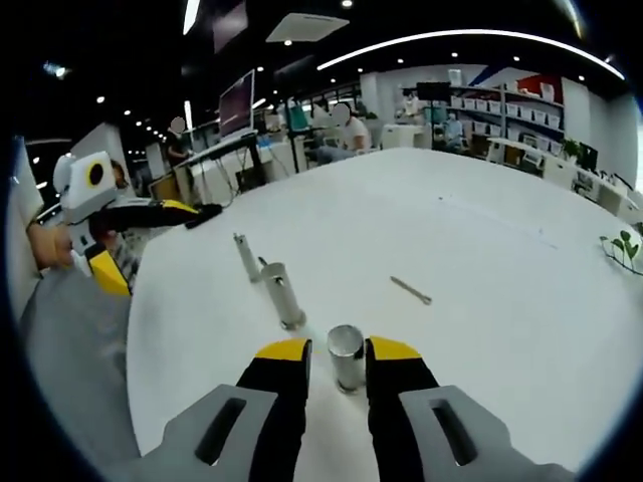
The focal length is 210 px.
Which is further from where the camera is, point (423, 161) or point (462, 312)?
point (423, 161)

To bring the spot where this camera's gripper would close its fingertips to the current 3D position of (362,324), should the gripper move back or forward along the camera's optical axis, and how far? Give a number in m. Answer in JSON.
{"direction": "forward", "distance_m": 0.055}

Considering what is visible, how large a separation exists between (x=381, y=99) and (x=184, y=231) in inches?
226.85

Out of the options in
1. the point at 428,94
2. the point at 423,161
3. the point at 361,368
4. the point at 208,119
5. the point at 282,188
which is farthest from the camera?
the point at 208,119

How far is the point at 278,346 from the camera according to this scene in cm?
9.3

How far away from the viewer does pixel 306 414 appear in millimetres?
116

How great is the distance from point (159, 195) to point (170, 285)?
5.115m

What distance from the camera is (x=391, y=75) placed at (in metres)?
4.067

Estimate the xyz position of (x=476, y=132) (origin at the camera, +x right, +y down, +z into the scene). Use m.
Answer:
(3.312, -2.589, 3.514)

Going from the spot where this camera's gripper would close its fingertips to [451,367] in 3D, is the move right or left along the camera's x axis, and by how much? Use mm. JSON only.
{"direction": "right", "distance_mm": 90}

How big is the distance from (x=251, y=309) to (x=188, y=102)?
5889 millimetres

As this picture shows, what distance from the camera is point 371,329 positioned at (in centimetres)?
17.4

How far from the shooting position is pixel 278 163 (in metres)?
2.062

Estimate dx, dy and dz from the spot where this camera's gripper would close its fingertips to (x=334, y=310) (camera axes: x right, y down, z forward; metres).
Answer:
(-0.002, 0.001, 0.073)

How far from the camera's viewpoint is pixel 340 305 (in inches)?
7.98

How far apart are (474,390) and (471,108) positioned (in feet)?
18.093

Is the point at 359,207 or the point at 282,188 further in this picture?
the point at 282,188

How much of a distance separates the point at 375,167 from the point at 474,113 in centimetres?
494.3

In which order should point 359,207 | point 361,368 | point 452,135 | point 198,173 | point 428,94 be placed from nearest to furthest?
point 361,368 → point 359,207 → point 198,173 → point 428,94 → point 452,135

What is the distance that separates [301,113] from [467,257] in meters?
1.893

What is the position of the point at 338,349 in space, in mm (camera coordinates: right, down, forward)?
(3, 52, 98)

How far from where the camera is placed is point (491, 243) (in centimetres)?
24.3

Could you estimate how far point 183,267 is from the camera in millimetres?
299

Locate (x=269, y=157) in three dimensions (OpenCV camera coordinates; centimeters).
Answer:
(-63.3, -90.4, 198.8)

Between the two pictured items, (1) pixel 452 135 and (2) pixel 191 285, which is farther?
(1) pixel 452 135

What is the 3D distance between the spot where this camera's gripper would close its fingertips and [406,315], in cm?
8.4

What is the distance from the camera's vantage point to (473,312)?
16.4 centimetres
